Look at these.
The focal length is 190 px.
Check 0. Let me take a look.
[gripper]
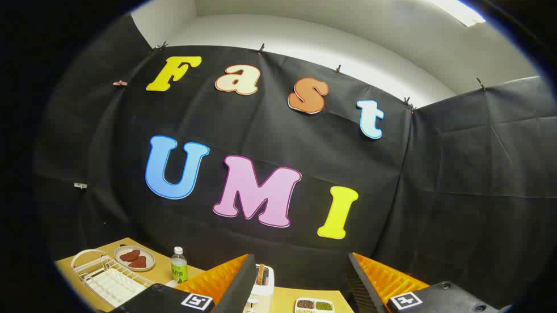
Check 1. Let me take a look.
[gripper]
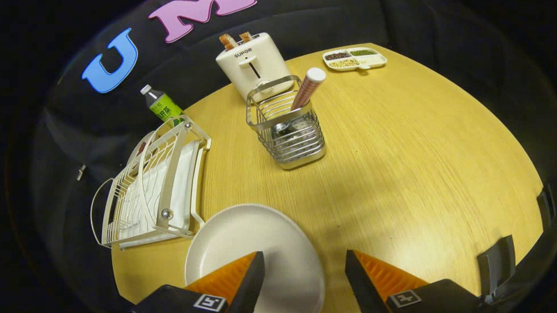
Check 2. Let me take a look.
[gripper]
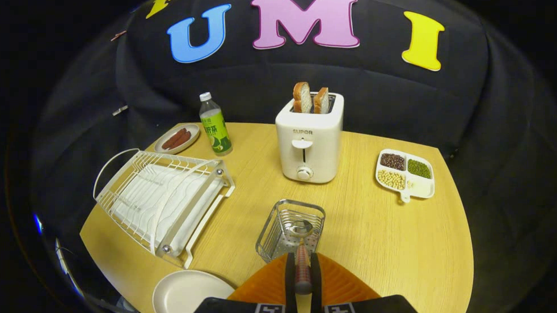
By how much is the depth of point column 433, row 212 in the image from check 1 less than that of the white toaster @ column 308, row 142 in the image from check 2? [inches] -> 7.1 inches
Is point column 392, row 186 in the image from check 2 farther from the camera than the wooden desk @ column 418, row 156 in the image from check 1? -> Yep
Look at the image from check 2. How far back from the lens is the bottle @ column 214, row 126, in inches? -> ~18.7 inches
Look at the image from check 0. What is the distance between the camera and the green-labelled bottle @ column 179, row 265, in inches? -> ~17.5 inches
